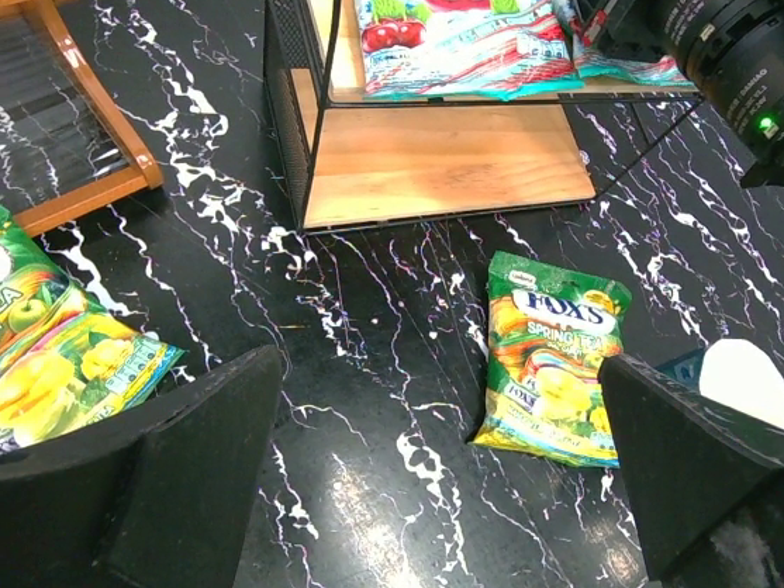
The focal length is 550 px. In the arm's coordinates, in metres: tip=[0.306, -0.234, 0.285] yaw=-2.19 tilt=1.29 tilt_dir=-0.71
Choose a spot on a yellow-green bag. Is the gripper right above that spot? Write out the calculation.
Yellow-green bag: pixel (71, 366)
Where the gripper would land: (319, 466)
Gap right in the image ≈ -0.157 m
Gap up in the image ≈ 0.046 m
Image right, in the arm's axes = (cos(yaw), sin(yaw)) = (cos(-2.19), sin(-2.19)) = (-0.580, -0.814)
Image up, in the arm's axes = (-sin(yaw), cos(yaw)) = (0.814, -0.580)
Move = gap right · image right + gap up · image up = -0.157 · (-0.580, -0.814) + 0.046 · (0.814, -0.580) = (0.129, 0.101) m
New position = tip + move = (0.306, -0.234) + (0.129, 0.101) = (0.435, -0.133) m
Length of the move = √(0.129² + 0.101²) = 0.164 m
Lined up (within 0.02 m)? 0.164 ≥ 0.02, so no
